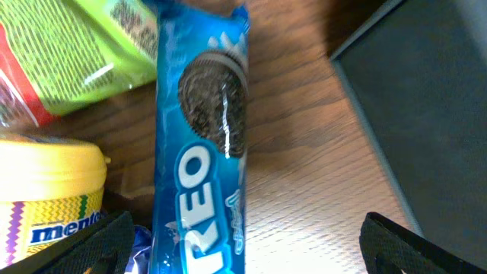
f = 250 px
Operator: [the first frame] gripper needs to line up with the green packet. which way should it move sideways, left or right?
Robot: Left.
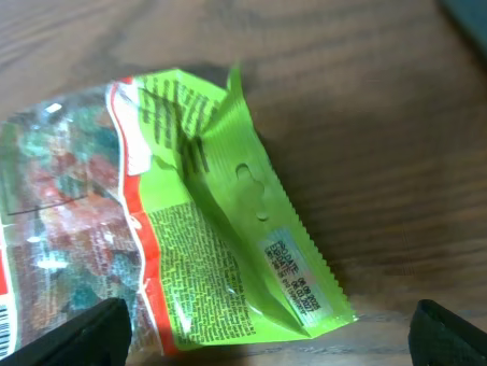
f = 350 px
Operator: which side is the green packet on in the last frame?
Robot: Left.
